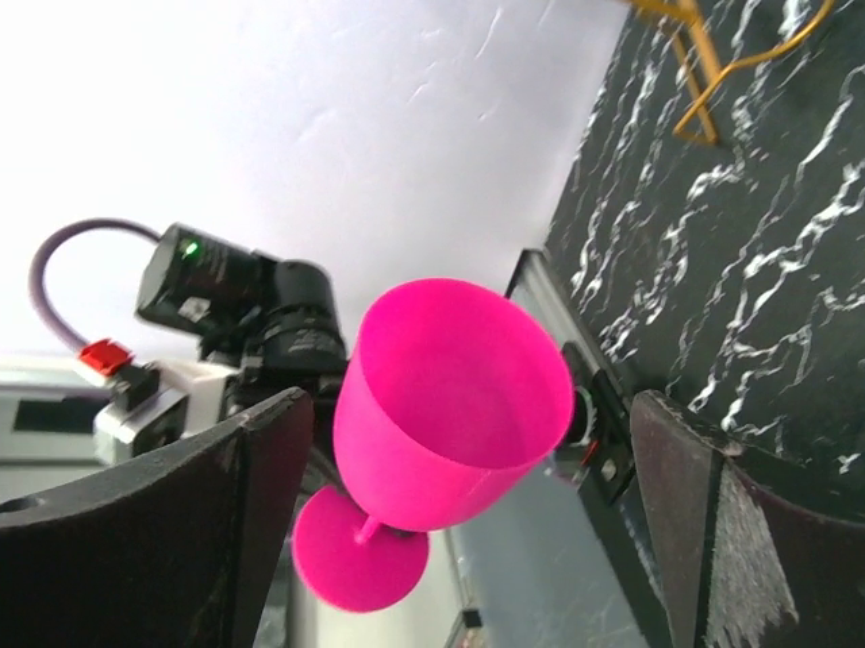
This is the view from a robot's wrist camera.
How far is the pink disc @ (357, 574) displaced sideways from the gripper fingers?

Left 6.6 cm

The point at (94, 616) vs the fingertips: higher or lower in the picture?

Lower

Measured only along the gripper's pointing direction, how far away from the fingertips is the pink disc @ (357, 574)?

1.6 cm

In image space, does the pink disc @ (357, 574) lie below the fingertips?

Yes

